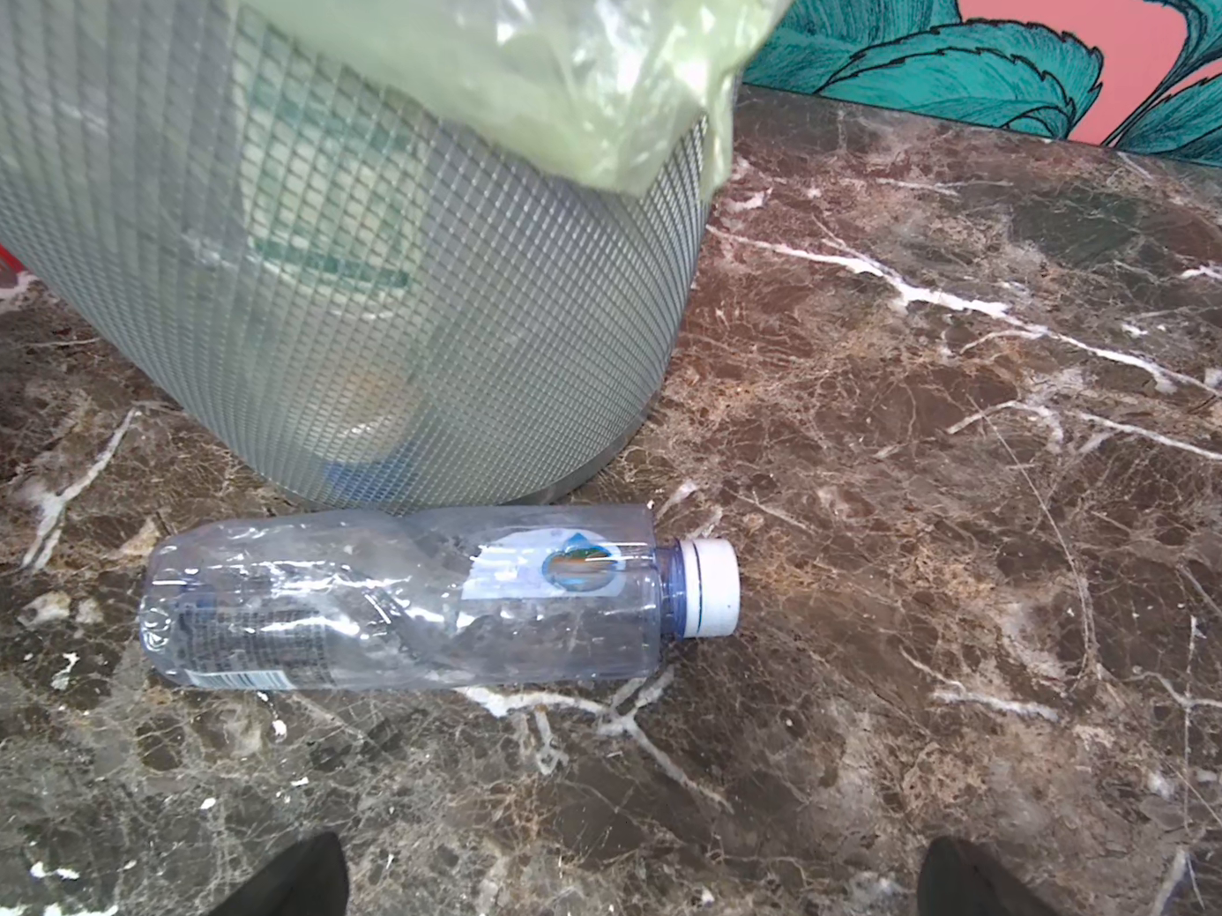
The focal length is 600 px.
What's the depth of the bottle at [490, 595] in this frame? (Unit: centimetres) I'd say 17.8 cm.
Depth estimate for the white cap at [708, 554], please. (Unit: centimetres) Depth: 19.6 cm.
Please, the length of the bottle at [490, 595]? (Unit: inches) 7.0 in or so.
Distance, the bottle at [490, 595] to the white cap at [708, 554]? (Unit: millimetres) Somewhere around 71 mm.
